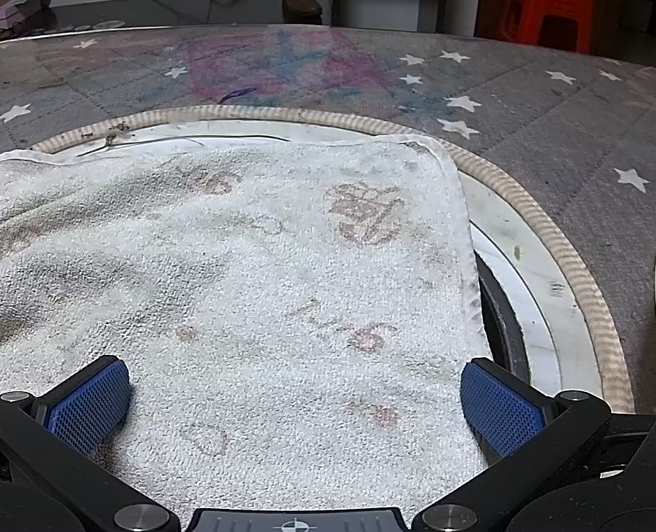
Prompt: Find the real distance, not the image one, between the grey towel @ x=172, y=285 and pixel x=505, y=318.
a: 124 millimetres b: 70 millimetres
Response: a

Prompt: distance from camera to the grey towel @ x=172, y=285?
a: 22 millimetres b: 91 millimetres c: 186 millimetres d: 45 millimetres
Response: c

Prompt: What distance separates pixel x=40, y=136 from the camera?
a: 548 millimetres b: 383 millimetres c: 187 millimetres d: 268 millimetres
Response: d

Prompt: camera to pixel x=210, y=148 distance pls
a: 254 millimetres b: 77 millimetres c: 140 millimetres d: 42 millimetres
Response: a

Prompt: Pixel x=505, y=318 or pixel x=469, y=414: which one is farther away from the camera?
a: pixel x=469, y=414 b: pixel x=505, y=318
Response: b

